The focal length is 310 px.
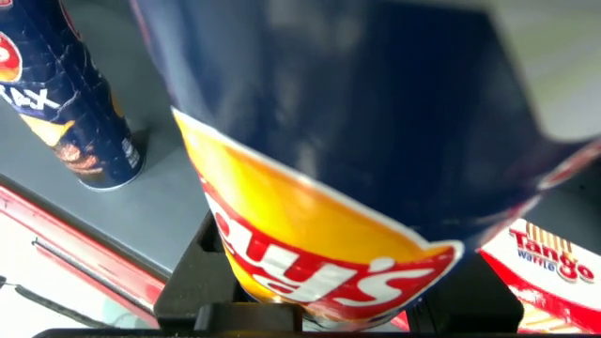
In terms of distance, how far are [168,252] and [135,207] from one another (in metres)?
0.06

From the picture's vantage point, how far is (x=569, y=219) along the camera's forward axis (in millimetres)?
330

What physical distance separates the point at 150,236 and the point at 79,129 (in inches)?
4.46

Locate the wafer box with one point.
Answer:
(549, 271)

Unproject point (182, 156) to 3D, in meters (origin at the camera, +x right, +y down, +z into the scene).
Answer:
(-0.133, -0.013, 0.346)

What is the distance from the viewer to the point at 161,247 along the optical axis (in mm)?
287

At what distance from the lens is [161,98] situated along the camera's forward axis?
0.39m

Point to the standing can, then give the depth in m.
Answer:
[71,104], 0.226 m

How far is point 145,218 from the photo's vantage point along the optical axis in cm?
30.3

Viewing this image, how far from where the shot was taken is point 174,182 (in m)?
0.33

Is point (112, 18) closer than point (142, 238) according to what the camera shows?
No

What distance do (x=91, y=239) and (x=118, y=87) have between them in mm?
206

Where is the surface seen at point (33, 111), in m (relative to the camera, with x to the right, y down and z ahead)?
(-0.191, -0.041, 0.217)

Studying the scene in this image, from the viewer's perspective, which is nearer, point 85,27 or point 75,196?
point 75,196

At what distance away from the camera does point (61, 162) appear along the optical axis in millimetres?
346

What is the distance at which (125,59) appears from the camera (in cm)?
42.2

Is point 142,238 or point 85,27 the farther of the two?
point 85,27

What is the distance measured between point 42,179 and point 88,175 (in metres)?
0.09

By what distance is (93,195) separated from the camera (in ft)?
1.04
